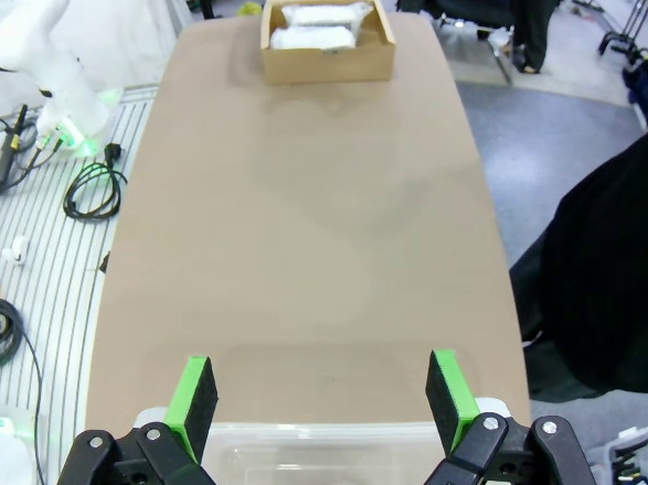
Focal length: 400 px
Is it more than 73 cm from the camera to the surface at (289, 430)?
no

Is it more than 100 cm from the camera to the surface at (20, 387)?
no

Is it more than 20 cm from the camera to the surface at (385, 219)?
yes

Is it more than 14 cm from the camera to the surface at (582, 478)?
no

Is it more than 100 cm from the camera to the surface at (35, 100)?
yes

